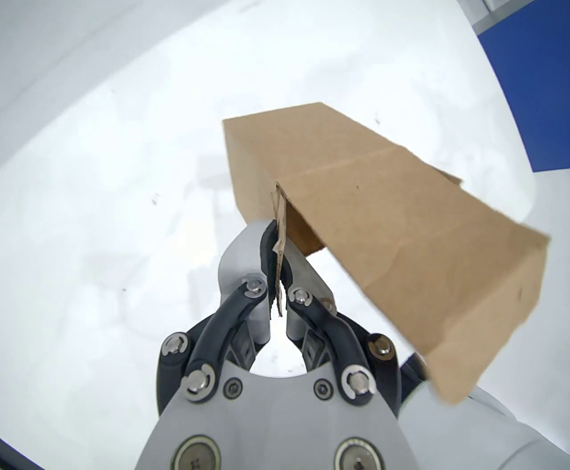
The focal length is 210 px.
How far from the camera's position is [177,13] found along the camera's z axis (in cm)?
22.7

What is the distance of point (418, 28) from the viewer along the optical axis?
306 millimetres

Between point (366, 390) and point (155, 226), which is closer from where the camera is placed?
point (366, 390)

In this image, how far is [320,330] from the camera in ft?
0.246

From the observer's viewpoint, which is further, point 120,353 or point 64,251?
point 120,353

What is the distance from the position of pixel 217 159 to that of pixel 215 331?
0.231 meters

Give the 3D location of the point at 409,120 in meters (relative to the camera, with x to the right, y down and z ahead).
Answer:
(0.204, -0.186, 0.319)

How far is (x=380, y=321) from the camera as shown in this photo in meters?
0.349

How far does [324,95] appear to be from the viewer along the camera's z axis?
282 mm

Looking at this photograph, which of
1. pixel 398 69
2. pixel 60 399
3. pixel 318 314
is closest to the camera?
pixel 318 314

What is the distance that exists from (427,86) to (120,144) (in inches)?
17.64

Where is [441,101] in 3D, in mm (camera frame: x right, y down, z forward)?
(271, -229, 330)

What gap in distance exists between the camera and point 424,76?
31.8cm

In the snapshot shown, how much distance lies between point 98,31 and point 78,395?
17.15 inches

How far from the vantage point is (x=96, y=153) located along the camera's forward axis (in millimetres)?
225

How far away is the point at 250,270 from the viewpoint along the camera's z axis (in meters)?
0.095

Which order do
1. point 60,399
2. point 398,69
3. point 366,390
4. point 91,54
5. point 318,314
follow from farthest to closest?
1. point 398,69
2. point 60,399
3. point 91,54
4. point 318,314
5. point 366,390

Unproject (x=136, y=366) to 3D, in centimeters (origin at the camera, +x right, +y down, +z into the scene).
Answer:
(-18.0, 16.1, 26.1)

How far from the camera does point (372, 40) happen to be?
29.0cm

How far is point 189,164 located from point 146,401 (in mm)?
314

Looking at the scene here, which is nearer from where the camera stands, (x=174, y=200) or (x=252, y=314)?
(x=252, y=314)

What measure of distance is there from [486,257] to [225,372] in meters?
0.102

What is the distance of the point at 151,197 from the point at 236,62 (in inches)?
7.59
